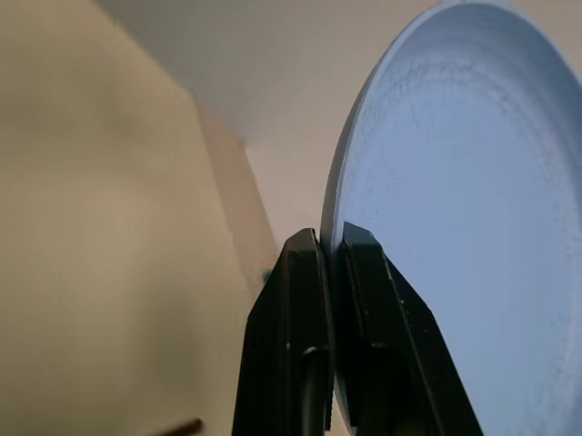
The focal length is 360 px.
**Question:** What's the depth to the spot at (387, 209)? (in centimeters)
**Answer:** 12.5 cm

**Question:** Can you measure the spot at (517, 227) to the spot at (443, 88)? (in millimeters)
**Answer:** 79 mm

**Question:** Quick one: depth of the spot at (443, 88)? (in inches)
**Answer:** 5.6 in

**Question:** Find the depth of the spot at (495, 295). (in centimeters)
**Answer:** 15.6 cm

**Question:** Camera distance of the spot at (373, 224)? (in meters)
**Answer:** 0.120 m

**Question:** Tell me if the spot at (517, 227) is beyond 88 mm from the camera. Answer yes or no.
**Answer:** yes

